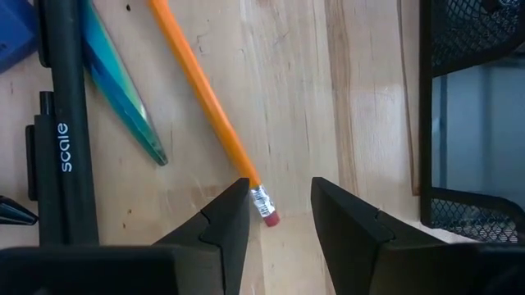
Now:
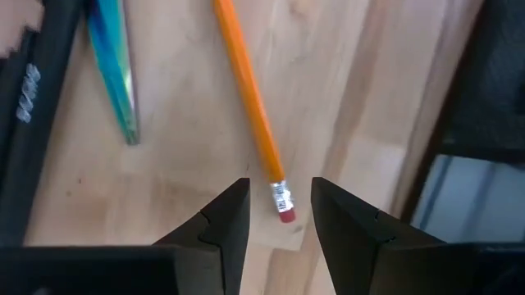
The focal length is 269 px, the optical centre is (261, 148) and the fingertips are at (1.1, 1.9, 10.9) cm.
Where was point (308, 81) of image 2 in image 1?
[295, 54]
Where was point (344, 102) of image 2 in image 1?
[332, 63]
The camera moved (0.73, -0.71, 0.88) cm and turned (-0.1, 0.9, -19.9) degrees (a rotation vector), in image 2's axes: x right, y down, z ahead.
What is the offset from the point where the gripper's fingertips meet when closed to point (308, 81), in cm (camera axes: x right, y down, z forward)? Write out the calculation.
In image 1: (295, 54)
Lens distortion: small, but the shift is too small to rely on once the turn is undone
Estimated depth: about 12.0 cm
Right of the camera = (x - centre x) * depth / focal length = (308 - 261) * 12.0 / 269 = 2.1 cm
Down from the camera = (y - centre y) * depth / focal length = (81 - 148) * 12.0 / 269 = -3.0 cm
Offset = (right, down, depth) - fingertips = (2.1, -3.0, 12.0) - (1.1, 1.9, 10.9) = (1.0, -4.9, 1.1) cm
If I closed now, would that point be between the fingertips? no
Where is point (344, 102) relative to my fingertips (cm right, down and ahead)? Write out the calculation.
In image 1: (332, 63)
Lens distortion: small
With the camera's turn undone = (332, 63) rotated by (0.1, -0.9, 19.9) degrees = (352, 91)
Shift in y = 91 - 102 = -11 px
Pixels from centre = 91 - 148 = -57 px
Depth = (focal length * move down - pixels from centre * move ahead) / shift = (269 * (-0.71) - (-57) * 0.88) / (-11) = (-190.99 - (-50.16)) / (-11) = -140.83 / (-11) = 12.8 cm
Right of the camera = (x - centre x) * depth / focal length = (344 - 261) * 12.8 / 269 = 3.9 cm
Down from the camera = (y - centre y) * depth / focal length = (102 - 148) * 12.8 / 269 = -2.2 cm
Offset = (right, down, depth) - fingertips = (3.9, -2.2, 12.8) - (1.1, 1.9, 10.9) = (2.8, -4.1, 1.9) cm
If I closed now, would that point be between the fingertips? no
